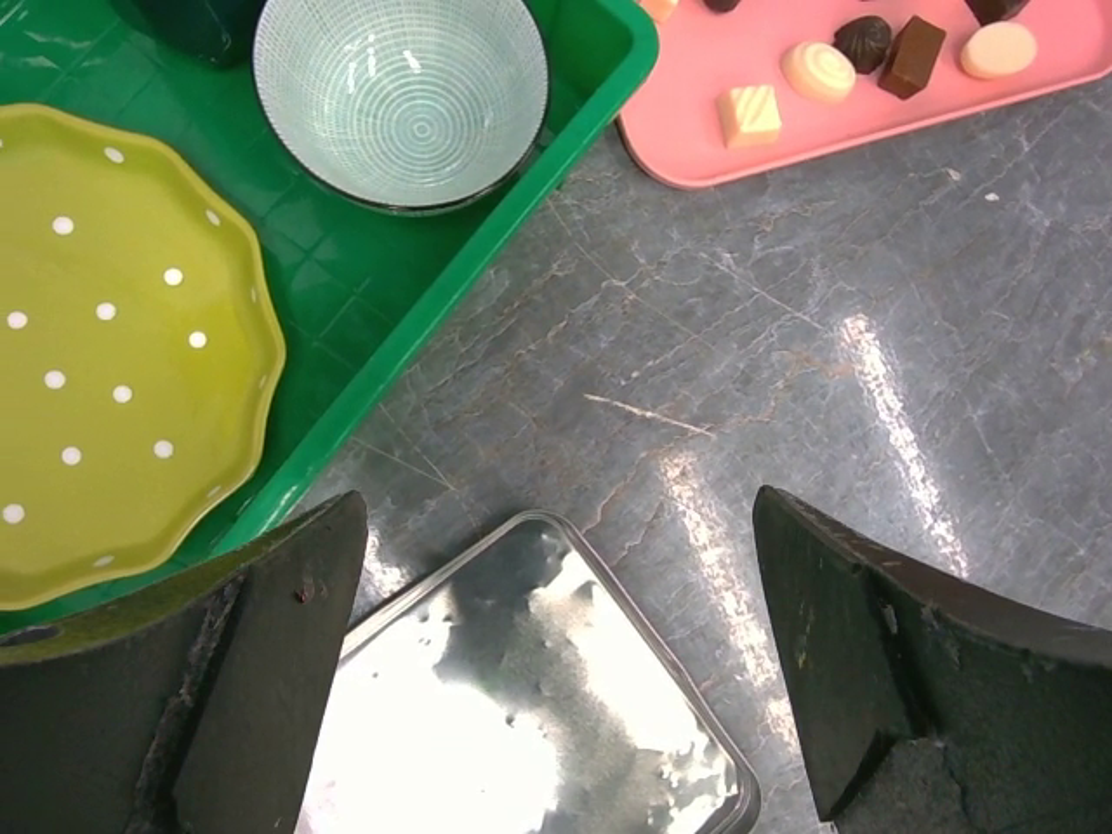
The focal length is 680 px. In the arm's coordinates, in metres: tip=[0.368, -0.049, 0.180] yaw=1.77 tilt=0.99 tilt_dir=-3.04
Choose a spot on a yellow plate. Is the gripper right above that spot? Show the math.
Yellow plate: pixel (145, 348)
Where the gripper would land: (509, 497)
Error right in the image ≈ -0.153 m
Error up in the image ≈ 0.064 m
Image right, in the arm's axes = (cos(yaw), sin(yaw)) = (cos(1.77), sin(1.77)) = (-0.198, 0.980)
Image up, in the arm's axes = (-sin(yaw), cos(yaw)) = (-0.980, -0.198)
Move = error right × image right + error up × image up = -0.153 × (-0.198, 0.980) + 0.064 × (-0.980, -0.198) = (-0.032, -0.163) m
New position = tip + move = (0.368, -0.049) + (-0.032, -0.163) = (0.336, -0.212) m
Distance to move = √((-0.032)² + (-0.163)²) = 0.166 m
Lined up (within 0.02 m)? 0.166 ≥ 0.02, so no
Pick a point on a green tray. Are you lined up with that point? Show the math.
Green tray: pixel (365, 282)
Where the gripper would land: (509, 497)
Error right in the image ≈ -0.066 m
Error up in the image ≈ 0.098 m
Image right, in the arm's axes = (cos(yaw), sin(yaw)) = (cos(1.77), sin(1.77)) = (-0.198, 0.980)
Image up, in the arm's axes = (-sin(yaw), cos(yaw)) = (-0.980, -0.198)
Move = error right × image right + error up × image up = -0.066 × (-0.198, 0.980) + 0.098 × (-0.980, -0.198) = (-0.083, -0.084) m
New position = tip + move = (0.368, -0.049) + (-0.083, -0.084) = (0.285, -0.133) m
Distance to move = √((-0.083)² + (-0.084)²) = 0.118 m
Lined up (within 0.02 m)? 0.118 ≥ 0.02, so no
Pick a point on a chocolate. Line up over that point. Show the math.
Chocolate: pixel (906, 77)
Where the gripper would land: (509, 497)
Error right in the image ≈ 0.202 m
Error up in the image ≈ 0.212 m
Image right, in the arm's axes = (cos(yaw), sin(yaw)) = (cos(1.77), sin(1.77)) = (-0.198, 0.980)
Image up, in the arm's axes = (-sin(yaw), cos(yaw)) = (-0.980, -0.198)
Move = error right × image right + error up × image up = 0.202 × (-0.198, 0.980) + 0.212 × (-0.980, -0.198) = (-0.248, 0.156) m
New position = tip + move = (0.368, -0.049) + (-0.248, 0.156) = (0.120, 0.107) m
Distance to move = √((-0.248)² + 0.156²) = 0.293 m
Lined up to begin with (within 0.02 m)? 0.293 ≥ 0.02, so no
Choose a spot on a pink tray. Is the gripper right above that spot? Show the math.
Pink tray: pixel (713, 52)
Where the gripper would land: (509, 497)
Error right in the image ≈ 0.104 m
Error up in the image ≈ 0.225 m
Image right, in the arm's axes = (cos(yaw), sin(yaw)) = (cos(1.77), sin(1.77)) = (-0.198, 0.980)
Image up, in the arm's axes = (-sin(yaw), cos(yaw)) = (-0.980, -0.198)
Move = error right × image right + error up × image up = 0.104 × (-0.198, 0.980) + 0.225 × (-0.980, -0.198) = (-0.241, 0.057) m
New position = tip + move = (0.368, -0.049) + (-0.241, 0.057) = (0.127, 0.008) m
Distance to move = √((-0.241)² + 0.057²) = 0.248 m
Lined up (within 0.02 m)? 0.248 ≥ 0.02, so no
